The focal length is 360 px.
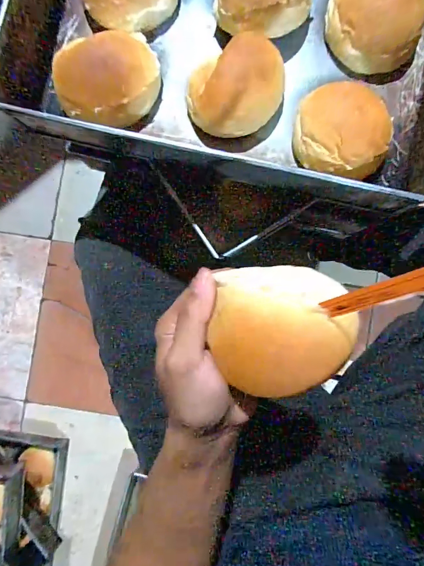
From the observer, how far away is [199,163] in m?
0.385

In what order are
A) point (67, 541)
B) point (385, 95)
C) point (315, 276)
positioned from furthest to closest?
point (67, 541) → point (385, 95) → point (315, 276)

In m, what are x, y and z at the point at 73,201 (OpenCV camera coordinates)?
(-0.347, -0.203, 0.909)

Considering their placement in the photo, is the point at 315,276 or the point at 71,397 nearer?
the point at 315,276

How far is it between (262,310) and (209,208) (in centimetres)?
21.3

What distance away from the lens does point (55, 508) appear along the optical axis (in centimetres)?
87.5

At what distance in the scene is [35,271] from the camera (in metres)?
0.913

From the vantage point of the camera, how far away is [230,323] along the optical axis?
0.210 meters

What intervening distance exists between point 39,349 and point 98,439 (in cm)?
28.5

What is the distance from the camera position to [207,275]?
228 mm

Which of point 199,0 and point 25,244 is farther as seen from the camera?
point 25,244

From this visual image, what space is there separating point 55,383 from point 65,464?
19.8cm

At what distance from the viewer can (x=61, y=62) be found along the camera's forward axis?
351 mm

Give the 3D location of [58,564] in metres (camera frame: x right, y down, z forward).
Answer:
(-0.375, 0.690, 0.882)

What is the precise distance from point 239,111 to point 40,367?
83.2 cm

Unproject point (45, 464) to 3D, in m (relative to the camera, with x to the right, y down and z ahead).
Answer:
(-0.408, 0.445, 0.886)

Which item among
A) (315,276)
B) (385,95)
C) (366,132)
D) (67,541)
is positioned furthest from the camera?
(67,541)

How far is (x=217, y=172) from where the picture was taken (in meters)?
0.383

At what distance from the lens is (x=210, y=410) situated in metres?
0.226

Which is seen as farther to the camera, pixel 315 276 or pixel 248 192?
pixel 248 192

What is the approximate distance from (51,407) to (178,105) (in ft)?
2.685

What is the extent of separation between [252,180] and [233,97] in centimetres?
8.1

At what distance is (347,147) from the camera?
1.103 ft
